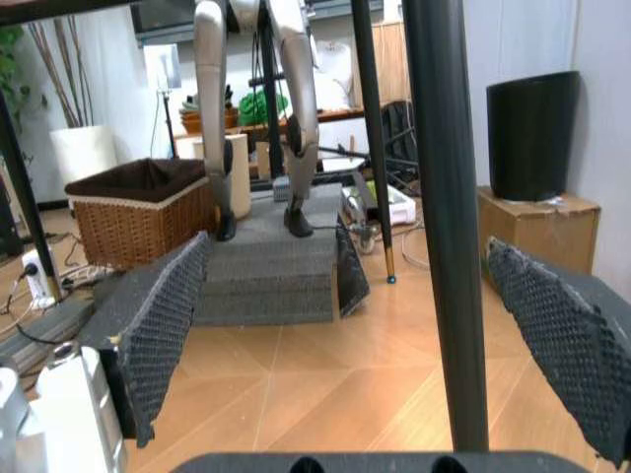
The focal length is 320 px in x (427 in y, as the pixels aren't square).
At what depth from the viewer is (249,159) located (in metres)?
2.277

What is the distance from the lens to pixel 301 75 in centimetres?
94.5

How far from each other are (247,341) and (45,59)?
8.085 ft

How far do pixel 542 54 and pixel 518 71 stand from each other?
12.8 cm

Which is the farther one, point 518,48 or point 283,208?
point 283,208

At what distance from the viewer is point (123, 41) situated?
2428mm

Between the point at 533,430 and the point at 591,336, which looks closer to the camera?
the point at 591,336

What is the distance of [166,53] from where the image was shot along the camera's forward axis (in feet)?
6.377

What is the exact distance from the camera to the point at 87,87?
2.488 m

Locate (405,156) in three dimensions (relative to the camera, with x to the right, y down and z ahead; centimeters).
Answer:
(62.3, -39.9, 215.0)

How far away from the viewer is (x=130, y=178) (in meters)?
1.191

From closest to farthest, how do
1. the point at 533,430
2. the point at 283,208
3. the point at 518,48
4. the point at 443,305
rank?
1. the point at 443,305
2. the point at 533,430
3. the point at 518,48
4. the point at 283,208

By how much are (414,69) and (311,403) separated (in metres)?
0.546

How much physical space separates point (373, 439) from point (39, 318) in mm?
1058

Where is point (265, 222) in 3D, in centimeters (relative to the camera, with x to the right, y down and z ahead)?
(-20.2, -4.0, 133.8)

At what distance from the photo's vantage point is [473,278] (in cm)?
28.1

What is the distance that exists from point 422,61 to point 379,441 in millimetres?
496

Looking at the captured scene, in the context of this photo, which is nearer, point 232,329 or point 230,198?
point 232,329

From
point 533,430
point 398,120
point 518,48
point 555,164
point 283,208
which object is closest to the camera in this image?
point 533,430

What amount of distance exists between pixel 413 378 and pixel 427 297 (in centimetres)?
30.1

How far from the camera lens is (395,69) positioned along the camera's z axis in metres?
2.114

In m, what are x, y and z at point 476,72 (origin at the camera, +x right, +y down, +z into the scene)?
(0.715, -0.533, 1.388)

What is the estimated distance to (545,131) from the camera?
2.673 ft
